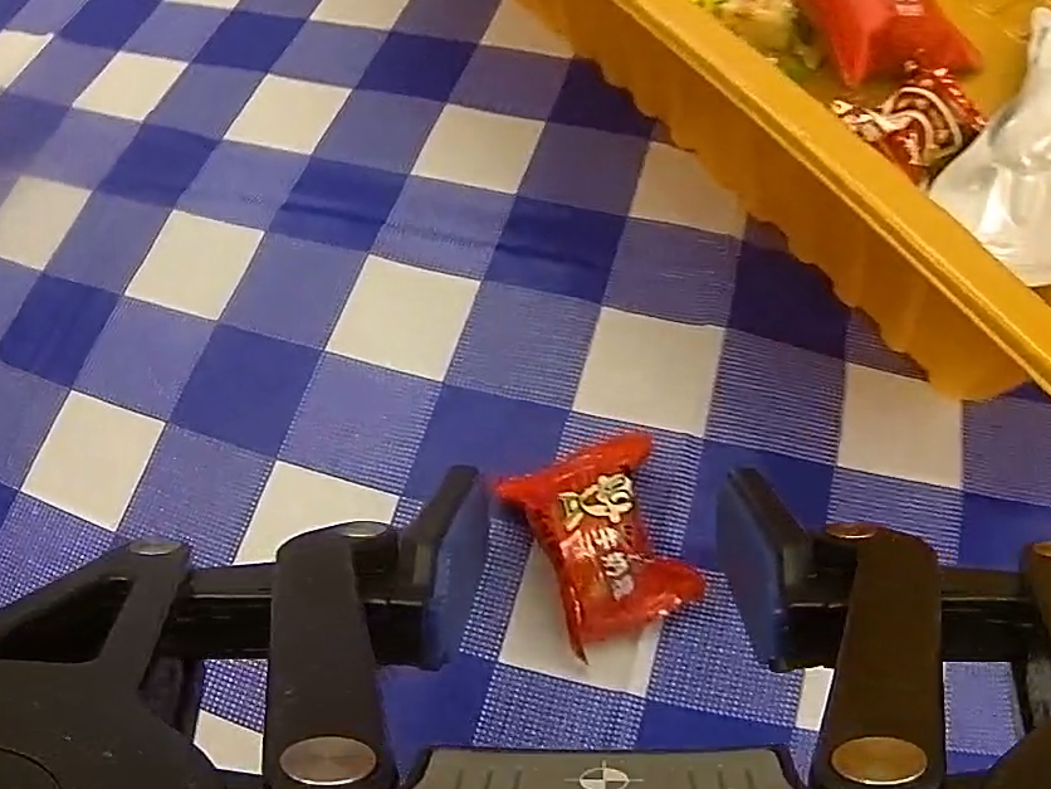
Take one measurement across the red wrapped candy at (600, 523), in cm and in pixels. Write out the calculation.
Actual size: about 3.6 cm
Edges: (567, 455), (651, 625)
Size in pixels = sqrt((651 - 567)^2 + (625 - 455)^2) = 190 px
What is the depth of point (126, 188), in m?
0.23
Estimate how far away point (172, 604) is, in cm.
7.5
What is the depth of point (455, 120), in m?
0.25
